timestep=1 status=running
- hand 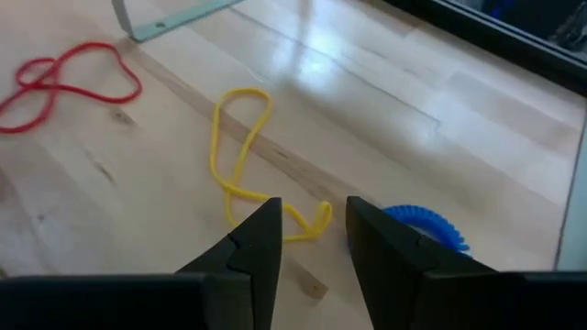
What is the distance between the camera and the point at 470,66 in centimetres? 26.6
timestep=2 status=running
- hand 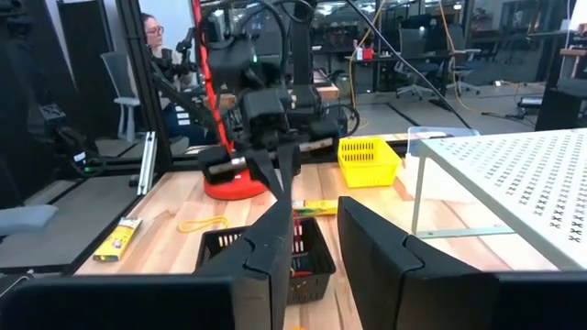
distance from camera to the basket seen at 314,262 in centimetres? 39.8
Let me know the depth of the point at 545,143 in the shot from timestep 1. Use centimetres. 22.1
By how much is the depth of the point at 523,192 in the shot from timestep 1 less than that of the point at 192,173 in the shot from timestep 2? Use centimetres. 53.3
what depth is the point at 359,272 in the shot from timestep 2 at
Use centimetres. 8.3
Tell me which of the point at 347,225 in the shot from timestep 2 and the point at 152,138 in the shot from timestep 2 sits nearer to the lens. point at 347,225 in the shot from timestep 2
